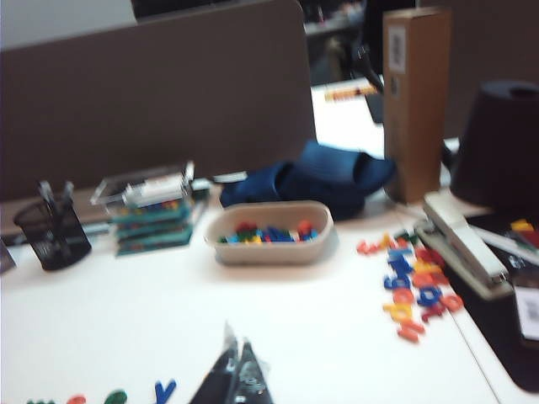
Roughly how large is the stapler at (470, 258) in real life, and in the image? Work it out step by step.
Actual span ≈ 14.7 cm
Opposite edges: (423, 209), (506, 295)
Apparent span = √((506 − 423)² + (295 − 209)²) = 120 px
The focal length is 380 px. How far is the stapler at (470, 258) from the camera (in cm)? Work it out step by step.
Distance = focal length × actual span ÷ apparent span = 380 × 14.7 ÷ 120 = 46.5 cm
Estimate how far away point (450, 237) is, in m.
0.488
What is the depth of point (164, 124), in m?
0.754
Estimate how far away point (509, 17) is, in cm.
64.8
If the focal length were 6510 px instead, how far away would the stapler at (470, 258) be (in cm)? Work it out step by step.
Distance = focal length × actual span ÷ apparent span = 6510 × 14.7 ÷ 120 = 797.5 cm
